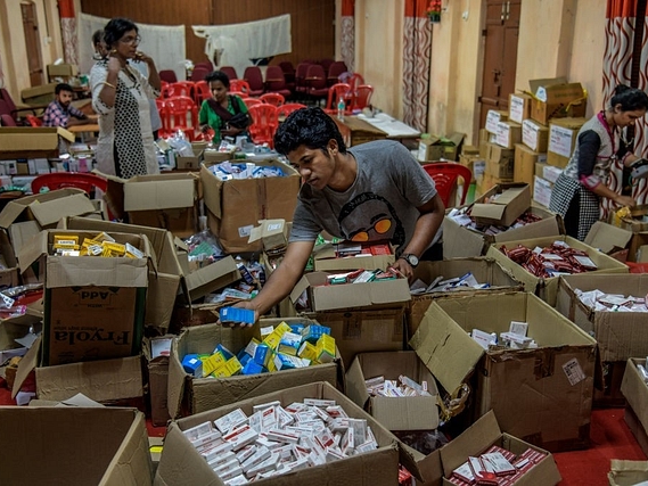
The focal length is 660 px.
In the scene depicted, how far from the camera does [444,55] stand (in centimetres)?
917

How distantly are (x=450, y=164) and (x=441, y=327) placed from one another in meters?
2.72

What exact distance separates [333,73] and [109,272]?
1199cm

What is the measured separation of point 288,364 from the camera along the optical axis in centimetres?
209

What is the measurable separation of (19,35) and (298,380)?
10.0 m

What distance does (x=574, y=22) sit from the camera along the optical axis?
5889mm

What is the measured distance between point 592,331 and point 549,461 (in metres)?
0.54

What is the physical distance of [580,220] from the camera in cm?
400

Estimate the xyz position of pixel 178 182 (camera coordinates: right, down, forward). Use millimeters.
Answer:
(-844, -349, 3798)

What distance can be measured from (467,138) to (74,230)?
6667mm

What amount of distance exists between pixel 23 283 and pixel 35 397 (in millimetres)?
1238

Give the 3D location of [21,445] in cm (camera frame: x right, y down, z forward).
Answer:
(-87, 58, 187)

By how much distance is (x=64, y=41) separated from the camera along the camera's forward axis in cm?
1342

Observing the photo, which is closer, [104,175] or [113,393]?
[113,393]

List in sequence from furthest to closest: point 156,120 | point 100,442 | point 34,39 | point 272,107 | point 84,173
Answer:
1. point 34,39
2. point 272,107
3. point 156,120
4. point 84,173
5. point 100,442

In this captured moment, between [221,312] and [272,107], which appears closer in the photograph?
[221,312]

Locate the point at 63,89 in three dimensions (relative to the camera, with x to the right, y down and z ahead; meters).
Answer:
(-2.99, -1.76, 7.51)

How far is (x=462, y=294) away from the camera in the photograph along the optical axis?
2525 mm

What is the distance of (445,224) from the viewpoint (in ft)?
12.0

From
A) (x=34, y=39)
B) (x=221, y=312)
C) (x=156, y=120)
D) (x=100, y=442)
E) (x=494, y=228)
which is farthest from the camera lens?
(x=34, y=39)

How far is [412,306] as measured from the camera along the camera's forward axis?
2469mm

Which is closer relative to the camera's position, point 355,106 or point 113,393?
point 113,393

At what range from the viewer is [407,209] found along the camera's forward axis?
2737 mm
